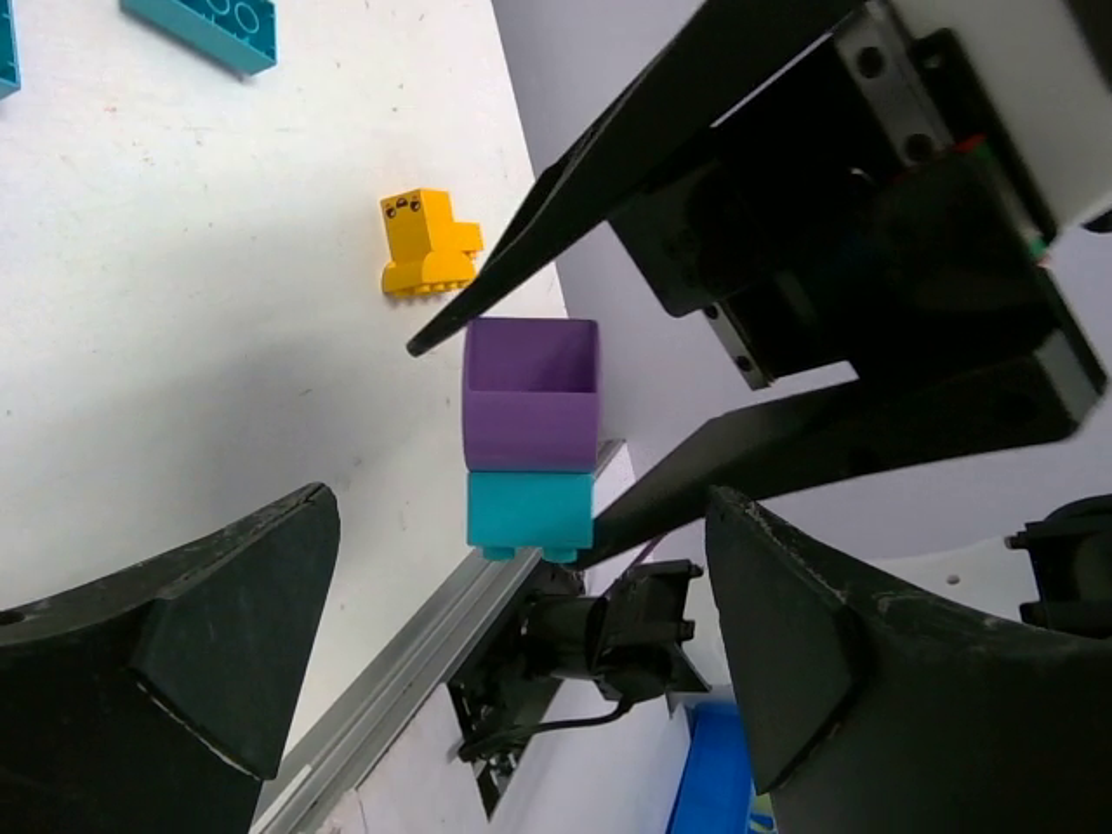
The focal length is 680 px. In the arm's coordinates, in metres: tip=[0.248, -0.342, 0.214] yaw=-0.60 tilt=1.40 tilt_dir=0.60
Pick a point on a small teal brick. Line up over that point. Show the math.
Small teal brick: pixel (515, 508)
Going straight down, the gripper lands at: (7, 540)
Gap right in the image: about 0.019 m
Gap up in the image: about 0.002 m
Image right, in the arm's axes = (cos(yaw), sin(yaw)) = (cos(-0.60), sin(-0.60)) = (0.825, -0.565)
Image up, in the arm's axes = (-sin(yaw), cos(yaw)) = (0.565, 0.825)
Move = gap right * image right + gap up * image up = 0.019 * (0.825, -0.565) + 0.002 * (0.565, 0.825) = (0.017, -0.009) m
New position = tip + move = (0.248, -0.342) + (0.017, -0.009) = (0.265, -0.351) m
Length of the move = sqrt(0.017^2 + (-0.009)^2) = 0.019 m
Already lined up (within 0.02 m)? 0.019 < 0.02, so yes
